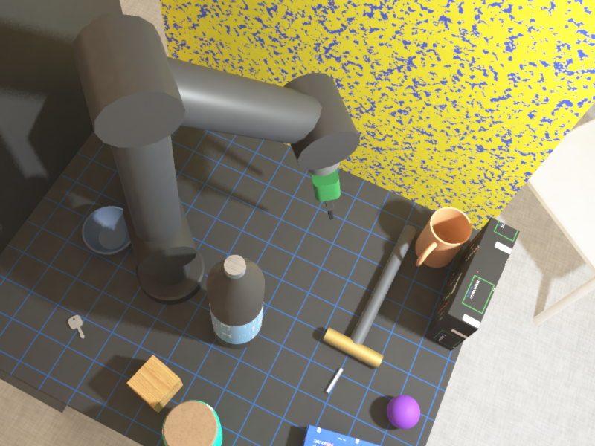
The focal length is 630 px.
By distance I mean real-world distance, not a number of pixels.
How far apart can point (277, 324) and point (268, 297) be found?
0.055 meters

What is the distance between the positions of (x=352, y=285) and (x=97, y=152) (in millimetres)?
585

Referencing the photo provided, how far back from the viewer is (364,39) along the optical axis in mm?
1190

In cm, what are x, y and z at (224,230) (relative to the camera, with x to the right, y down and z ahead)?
(-14.2, 1.5, 123.1)

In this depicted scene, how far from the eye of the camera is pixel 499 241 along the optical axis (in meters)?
1.100

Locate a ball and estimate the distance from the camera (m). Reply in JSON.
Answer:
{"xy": [403, 412], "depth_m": 1.055}

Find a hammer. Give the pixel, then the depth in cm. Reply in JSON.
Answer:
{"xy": [372, 307], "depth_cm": 116.1}

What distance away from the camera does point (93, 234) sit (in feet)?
3.919

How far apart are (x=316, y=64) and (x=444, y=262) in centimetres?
48.7

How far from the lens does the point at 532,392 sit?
1.997 metres

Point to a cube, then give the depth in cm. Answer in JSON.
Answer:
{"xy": [155, 383], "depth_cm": 103.9}

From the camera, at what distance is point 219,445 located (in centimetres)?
102.1

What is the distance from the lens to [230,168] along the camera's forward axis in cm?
129.1

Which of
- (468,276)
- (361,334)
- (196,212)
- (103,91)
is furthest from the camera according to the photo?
(196,212)

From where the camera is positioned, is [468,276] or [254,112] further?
[468,276]

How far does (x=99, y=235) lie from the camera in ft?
3.948

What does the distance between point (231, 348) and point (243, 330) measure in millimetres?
121

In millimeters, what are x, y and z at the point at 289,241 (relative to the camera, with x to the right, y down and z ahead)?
(-15, 37, 1232)

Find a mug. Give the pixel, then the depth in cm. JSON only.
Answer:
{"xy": [446, 230], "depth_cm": 123.8}

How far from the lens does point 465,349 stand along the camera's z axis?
2.040 m
